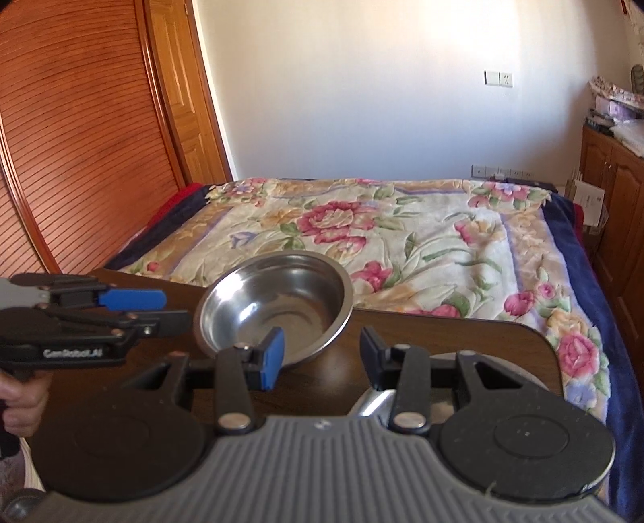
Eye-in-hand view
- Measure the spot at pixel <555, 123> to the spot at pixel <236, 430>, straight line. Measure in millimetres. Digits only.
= 1916
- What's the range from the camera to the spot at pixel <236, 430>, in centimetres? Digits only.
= 5.4
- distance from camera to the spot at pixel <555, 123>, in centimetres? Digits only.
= 116.1
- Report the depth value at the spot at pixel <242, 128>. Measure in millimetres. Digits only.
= 1891
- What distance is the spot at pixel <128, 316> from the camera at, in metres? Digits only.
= 0.152
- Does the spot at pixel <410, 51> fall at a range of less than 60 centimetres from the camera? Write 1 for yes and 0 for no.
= 0
